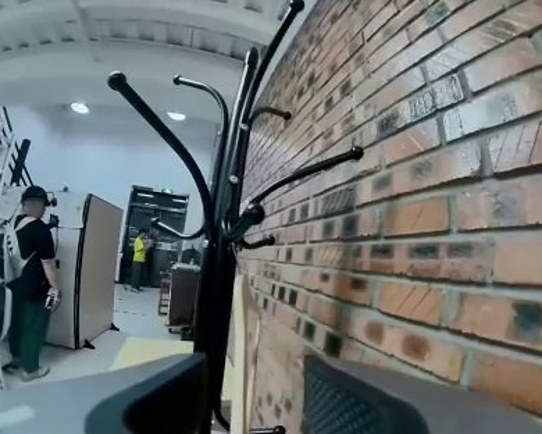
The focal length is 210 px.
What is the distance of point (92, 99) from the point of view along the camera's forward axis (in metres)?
1.422

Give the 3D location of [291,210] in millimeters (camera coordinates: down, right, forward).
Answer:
(-21, 65, 679)

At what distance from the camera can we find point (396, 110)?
13.74 inches

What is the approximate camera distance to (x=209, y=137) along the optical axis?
497.5 cm

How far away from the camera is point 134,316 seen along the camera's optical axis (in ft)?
10.851

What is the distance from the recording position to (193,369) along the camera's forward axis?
6.9 cm

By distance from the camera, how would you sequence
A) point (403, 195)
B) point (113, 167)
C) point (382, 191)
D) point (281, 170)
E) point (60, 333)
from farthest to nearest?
point (113, 167) → point (60, 333) → point (281, 170) → point (382, 191) → point (403, 195)

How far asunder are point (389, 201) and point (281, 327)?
0.469 meters

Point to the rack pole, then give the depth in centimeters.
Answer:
(209, 319), 27.5 centimeters

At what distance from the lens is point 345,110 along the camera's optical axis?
1.641ft

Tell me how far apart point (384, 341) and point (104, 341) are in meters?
3.359

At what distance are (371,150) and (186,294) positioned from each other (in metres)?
3.136

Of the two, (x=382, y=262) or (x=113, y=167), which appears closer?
(x=382, y=262)

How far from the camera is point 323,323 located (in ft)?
1.383

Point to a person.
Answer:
(31, 271)

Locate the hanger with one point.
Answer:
(235,376)

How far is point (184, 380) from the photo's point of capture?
0.062 m

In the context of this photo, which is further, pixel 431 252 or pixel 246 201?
pixel 246 201

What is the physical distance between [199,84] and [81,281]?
260.8 centimetres

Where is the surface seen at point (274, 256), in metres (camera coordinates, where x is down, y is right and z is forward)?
(0.140, 0.014, 0.742)
